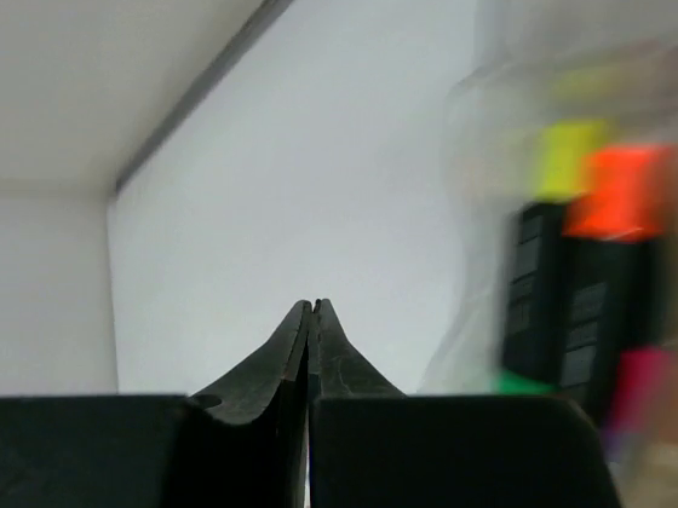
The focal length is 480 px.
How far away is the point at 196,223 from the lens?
53.5cm

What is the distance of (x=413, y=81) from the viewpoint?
0.291m

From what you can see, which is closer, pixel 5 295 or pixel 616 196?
pixel 616 196

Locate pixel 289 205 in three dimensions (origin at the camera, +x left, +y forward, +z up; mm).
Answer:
(41, 393, 40)

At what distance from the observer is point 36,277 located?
2.311 feet

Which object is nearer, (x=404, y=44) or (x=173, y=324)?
(x=404, y=44)

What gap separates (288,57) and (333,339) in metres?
0.343

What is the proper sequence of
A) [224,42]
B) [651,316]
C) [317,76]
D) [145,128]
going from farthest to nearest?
[145,128] > [224,42] > [317,76] > [651,316]

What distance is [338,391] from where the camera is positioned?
0.078 metres

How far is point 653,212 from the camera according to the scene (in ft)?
0.552

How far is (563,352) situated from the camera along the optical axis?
7.42 inches

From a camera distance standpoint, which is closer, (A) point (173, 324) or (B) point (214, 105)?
(B) point (214, 105)

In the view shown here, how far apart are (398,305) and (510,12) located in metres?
0.173

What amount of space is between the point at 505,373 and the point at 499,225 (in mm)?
79

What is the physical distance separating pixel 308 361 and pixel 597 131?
0.162 meters

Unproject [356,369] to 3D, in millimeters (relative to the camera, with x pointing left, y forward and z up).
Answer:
(-3, 90, -22)

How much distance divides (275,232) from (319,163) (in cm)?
7.8

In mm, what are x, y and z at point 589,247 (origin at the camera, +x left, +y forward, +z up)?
(-94, 181, 3)

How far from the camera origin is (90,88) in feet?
1.847

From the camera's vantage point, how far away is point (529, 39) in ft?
0.766

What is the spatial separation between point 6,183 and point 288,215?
55.1 centimetres

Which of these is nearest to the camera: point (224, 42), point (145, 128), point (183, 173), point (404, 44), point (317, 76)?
point (404, 44)

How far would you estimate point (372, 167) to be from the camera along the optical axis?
0.319 m
